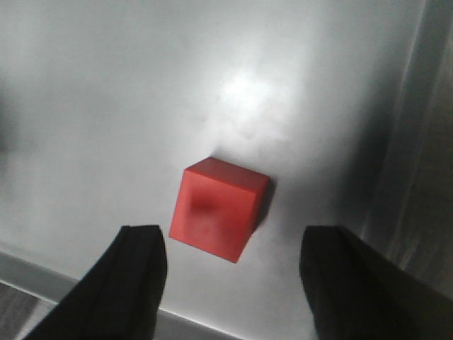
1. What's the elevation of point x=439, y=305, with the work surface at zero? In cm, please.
Its height is 10 cm.
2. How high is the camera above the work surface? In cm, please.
It's 17 cm up.
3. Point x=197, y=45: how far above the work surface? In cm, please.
Its height is 0 cm.
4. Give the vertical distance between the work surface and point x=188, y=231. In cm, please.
Its height is 3 cm.
